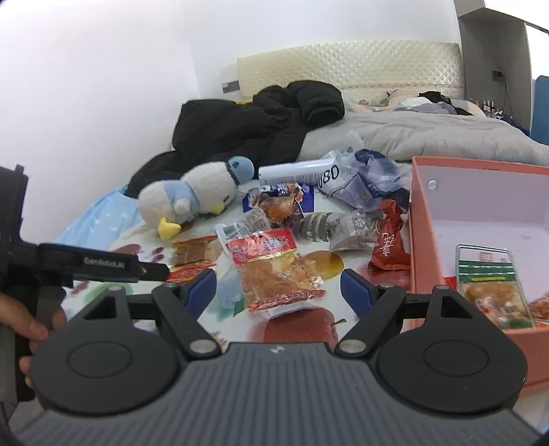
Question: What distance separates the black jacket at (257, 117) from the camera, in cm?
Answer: About 73.0 cm.

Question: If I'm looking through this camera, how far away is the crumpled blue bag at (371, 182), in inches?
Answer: About 16.7 in.

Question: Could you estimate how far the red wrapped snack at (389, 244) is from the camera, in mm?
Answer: About 337 mm.

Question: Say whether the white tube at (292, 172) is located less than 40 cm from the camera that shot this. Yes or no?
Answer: No.

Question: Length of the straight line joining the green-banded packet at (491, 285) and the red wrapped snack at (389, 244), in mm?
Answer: About 162 mm.

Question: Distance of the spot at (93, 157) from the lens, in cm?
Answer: About 113.1 cm.

